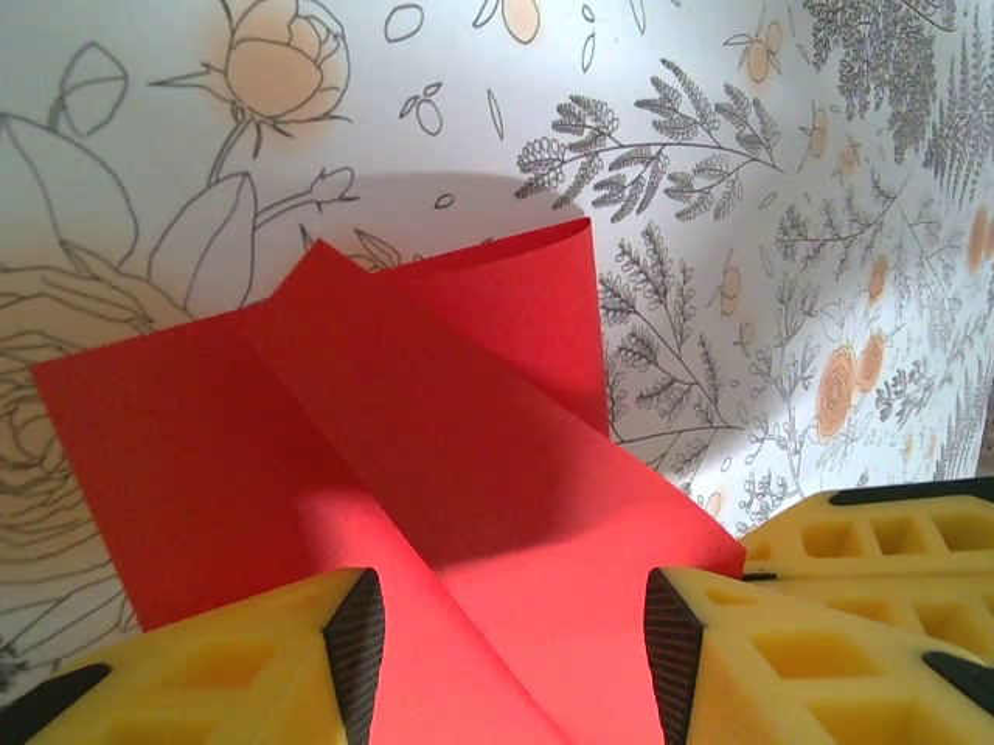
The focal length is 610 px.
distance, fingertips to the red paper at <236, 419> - 49 millimeters.
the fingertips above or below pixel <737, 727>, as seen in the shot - Above.
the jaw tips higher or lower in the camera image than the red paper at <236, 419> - Lower.
